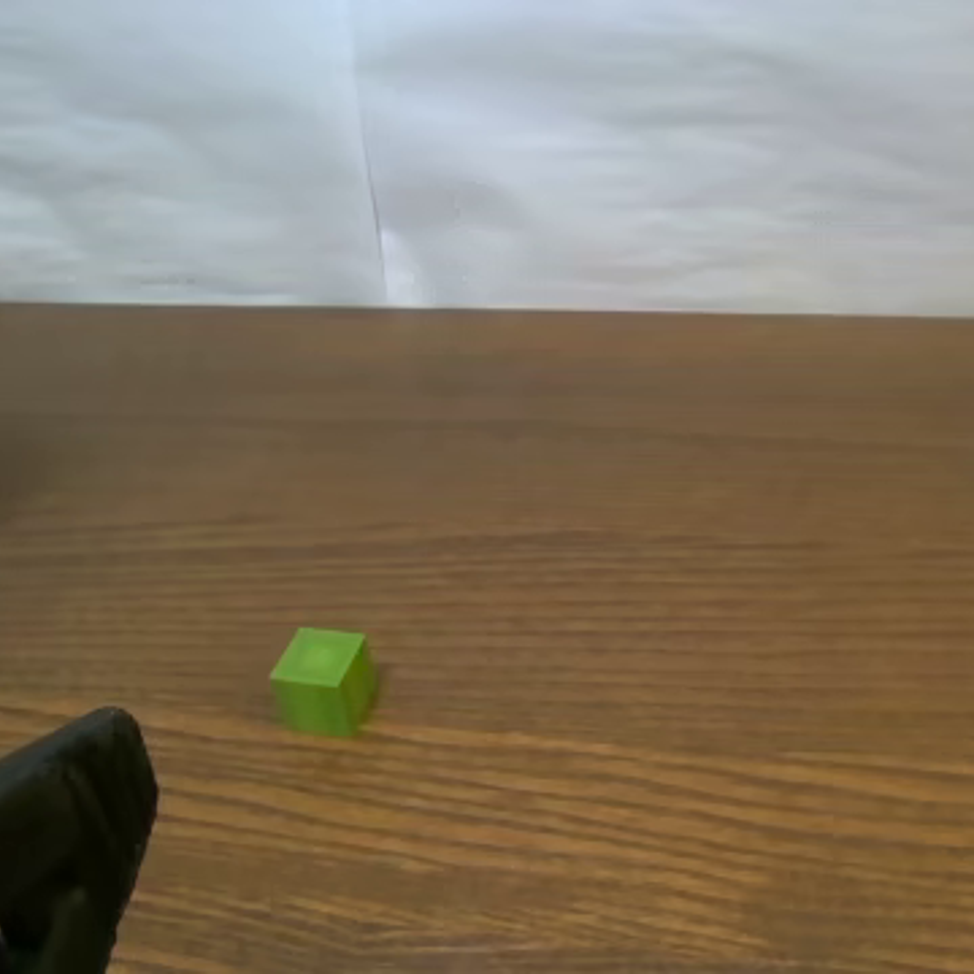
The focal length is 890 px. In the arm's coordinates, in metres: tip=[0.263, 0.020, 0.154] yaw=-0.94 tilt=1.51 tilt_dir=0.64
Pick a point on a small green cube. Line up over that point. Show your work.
Small green cube: pixel (323, 675)
Where the gripper would land: below the picture
Error right in the picture ≈ -0.096 m
Error up in the picture ≈ 0.163 m
Picture right, in the arm's axes = (cos(yaw), sin(yaw)) = (cos(-0.94), sin(-0.94)) = (0.590, -0.808)
Picture up, in the arm's axes = (-sin(yaw), cos(yaw)) = (0.808, 0.590)
Move = error right · picture right + error up · picture up = -0.096 · (0.590, -0.808) + 0.163 · (0.808, 0.590) = (0.075, 0.174) m
Goal = tip + move = (0.263, 0.020) + (0.075, 0.174) = (0.338, 0.194) m
Length of the move = √(0.075² + 0.174²) = 0.189 m
Lined up to begin with (within 0.02 m)? 0.189 ≥ 0.02, so no
